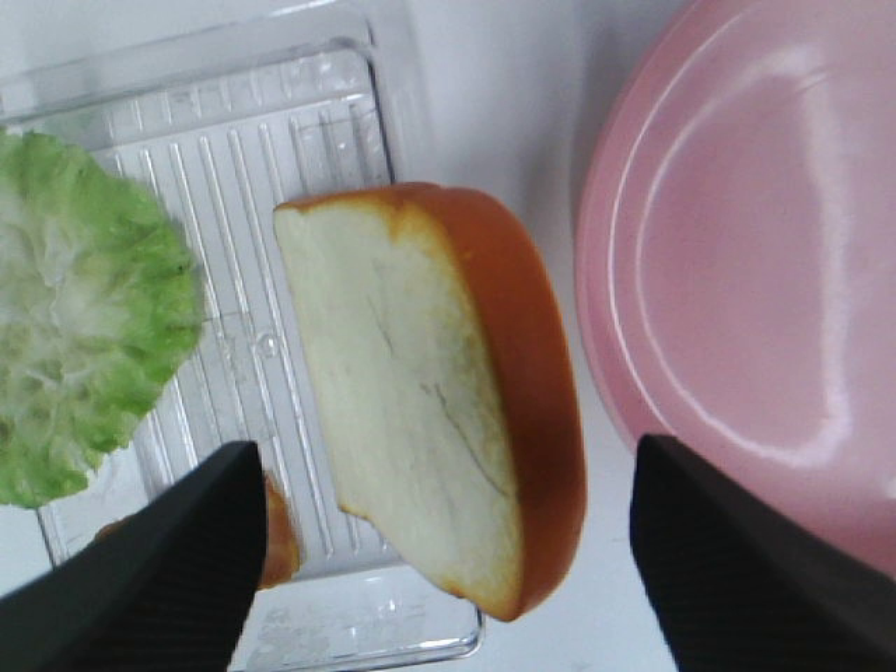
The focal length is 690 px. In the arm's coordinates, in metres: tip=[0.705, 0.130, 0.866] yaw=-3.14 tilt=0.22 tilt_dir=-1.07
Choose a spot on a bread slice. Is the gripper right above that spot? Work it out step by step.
Bread slice: pixel (430, 329)
Where the gripper would land: (453, 440)
Offset right in the image ≈ -0.006 m
Offset up in the image ≈ 0.022 m
Image right, in the arm's axes = (cos(yaw), sin(yaw)) = (cos(-3.14), sin(-3.14)) = (-1.000, -0.002)
Image up, in the arm's axes = (-sin(yaw), cos(yaw)) = (0.002, -1.000)
Move = offset right * image right + offset up * image up = -0.006 * (-1.000, -0.002) + 0.022 * (0.002, -1.000) = (0.006, -0.022) m
Target = tip + move = (0.705, 0.130) + (0.006, -0.022) = (0.711, 0.108) m
Distance to move = sqrt(0.006^2 + (-0.022)^2) = 0.023 m
Lined up (within 0.02 m)? 0.023 >= 0.02, so no
